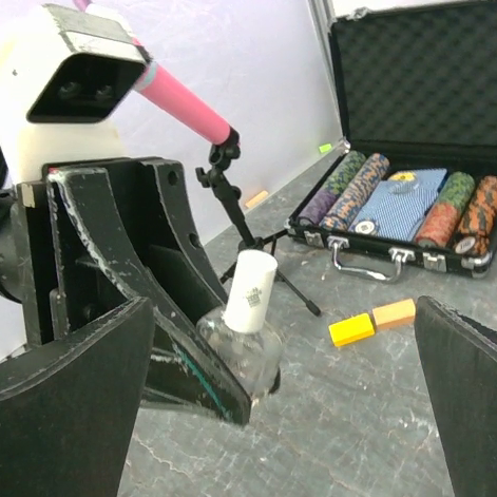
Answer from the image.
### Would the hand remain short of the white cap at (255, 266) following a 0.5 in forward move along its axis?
yes

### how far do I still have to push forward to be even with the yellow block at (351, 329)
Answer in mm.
194 mm

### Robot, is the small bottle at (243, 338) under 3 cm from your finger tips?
no

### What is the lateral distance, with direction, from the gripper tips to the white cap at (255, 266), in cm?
1.1 cm left

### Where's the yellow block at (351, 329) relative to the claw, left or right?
right

